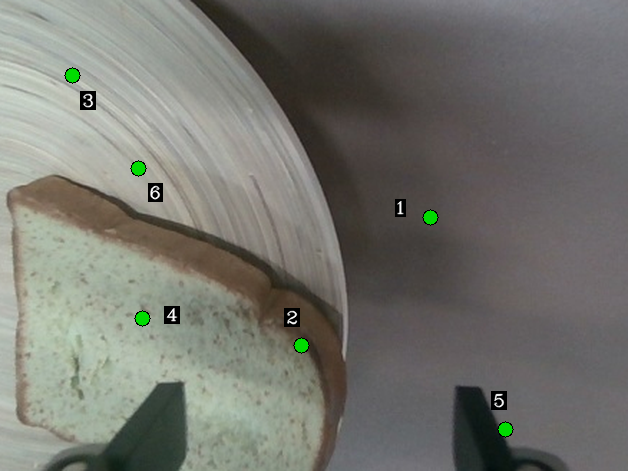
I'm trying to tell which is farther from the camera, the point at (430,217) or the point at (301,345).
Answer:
The point at (430,217) is farther.
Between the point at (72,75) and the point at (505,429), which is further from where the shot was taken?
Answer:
The farther one is the point at (505,429).
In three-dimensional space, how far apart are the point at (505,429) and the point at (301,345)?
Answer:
Around 0.129 meters, point to point.
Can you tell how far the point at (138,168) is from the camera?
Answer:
0.219 meters from the camera.
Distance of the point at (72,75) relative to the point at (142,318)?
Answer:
Roughly 0.094 meters.
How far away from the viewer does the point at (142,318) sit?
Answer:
0.217 meters, roughly.
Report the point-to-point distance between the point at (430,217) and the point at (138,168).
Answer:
~0.117 meters
